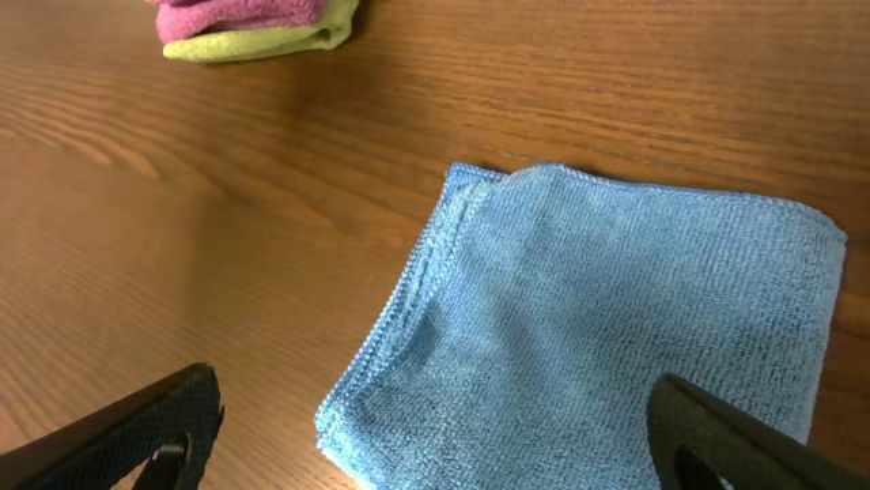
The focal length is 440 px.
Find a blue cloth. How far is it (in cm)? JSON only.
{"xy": [590, 283], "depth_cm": 16.3}
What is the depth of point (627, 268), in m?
0.160
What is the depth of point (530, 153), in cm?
21.9
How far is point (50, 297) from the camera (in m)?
0.310
